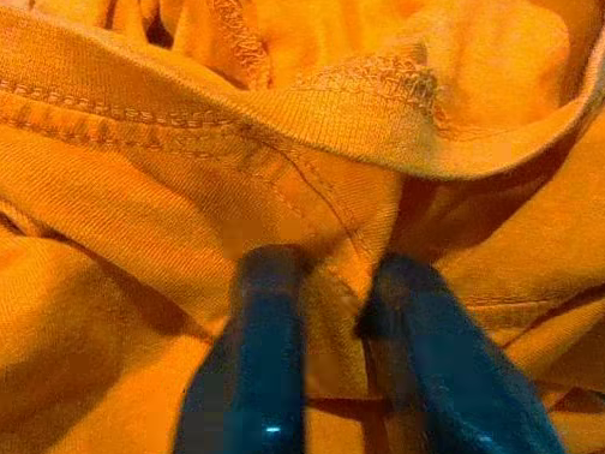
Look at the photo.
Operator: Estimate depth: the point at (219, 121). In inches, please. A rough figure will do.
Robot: 3
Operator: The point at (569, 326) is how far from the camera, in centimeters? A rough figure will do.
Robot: 10
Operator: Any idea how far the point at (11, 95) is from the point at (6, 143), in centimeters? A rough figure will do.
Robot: 1
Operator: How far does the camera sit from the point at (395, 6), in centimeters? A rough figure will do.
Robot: 13
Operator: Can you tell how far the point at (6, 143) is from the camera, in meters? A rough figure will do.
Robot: 0.09
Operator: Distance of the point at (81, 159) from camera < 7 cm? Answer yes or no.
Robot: No
